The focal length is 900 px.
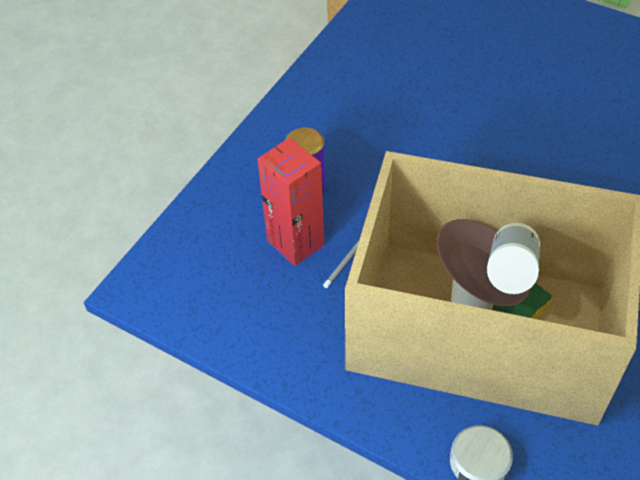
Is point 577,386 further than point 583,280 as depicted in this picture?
No

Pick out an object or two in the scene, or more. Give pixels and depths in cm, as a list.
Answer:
- plate (471, 260): 135.3 cm
- can (481, 454): 125.2 cm

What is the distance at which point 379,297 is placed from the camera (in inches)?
47.18

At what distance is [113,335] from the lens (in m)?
2.145

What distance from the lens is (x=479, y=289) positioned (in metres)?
1.319

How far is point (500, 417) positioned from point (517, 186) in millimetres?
342

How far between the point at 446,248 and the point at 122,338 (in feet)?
3.483

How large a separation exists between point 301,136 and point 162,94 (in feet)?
4.071

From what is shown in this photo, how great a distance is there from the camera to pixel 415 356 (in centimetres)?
129.3

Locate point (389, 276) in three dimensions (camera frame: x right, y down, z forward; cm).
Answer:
(11.5, 6.0, 148.0)

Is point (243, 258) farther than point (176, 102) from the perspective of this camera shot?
No

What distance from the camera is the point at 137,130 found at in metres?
2.561

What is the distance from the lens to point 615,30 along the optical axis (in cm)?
184.5

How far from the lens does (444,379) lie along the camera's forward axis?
1323 mm

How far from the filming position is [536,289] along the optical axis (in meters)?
1.418

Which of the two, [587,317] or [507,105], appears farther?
[507,105]

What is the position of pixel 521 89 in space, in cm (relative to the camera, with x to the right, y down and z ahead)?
(39.2, -29.3, 174.6)

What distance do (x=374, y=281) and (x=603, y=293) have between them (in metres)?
0.363
